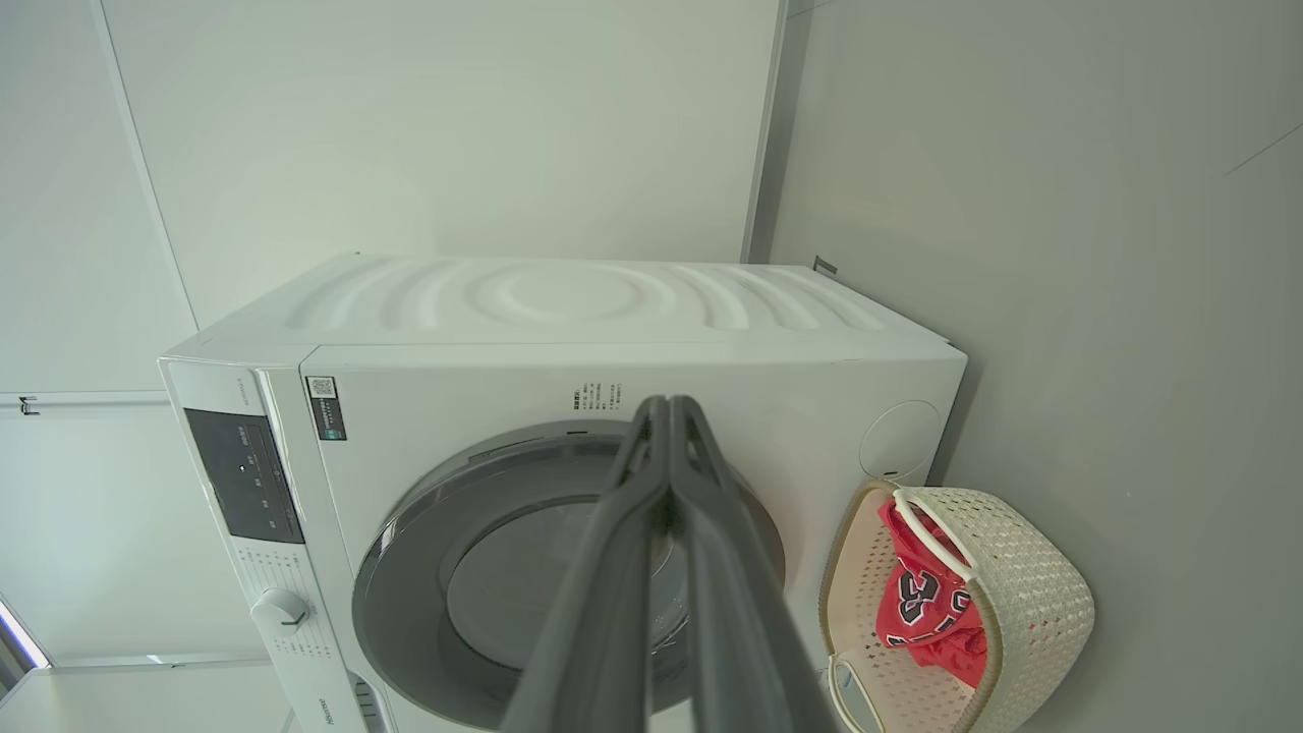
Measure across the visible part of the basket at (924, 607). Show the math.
Actual span ≈ 26.2 cm
Edge pixels: (823, 607), (1093, 607)
Span in pixels = 1093 - 823 = 270 px
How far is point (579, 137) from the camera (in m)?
0.916
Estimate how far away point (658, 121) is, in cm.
91.5
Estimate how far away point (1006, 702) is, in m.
0.369
